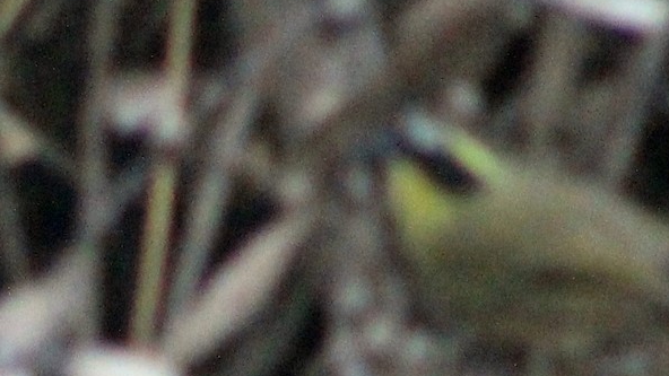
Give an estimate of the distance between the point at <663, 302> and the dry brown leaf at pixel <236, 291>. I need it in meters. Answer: Approximately 0.096 m.
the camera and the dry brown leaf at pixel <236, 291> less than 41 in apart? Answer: Yes.
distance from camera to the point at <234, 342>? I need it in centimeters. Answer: Approximately 84.6 cm.
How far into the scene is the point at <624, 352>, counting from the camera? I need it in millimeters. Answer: Approximately 852 mm.
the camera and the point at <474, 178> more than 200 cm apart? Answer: No.
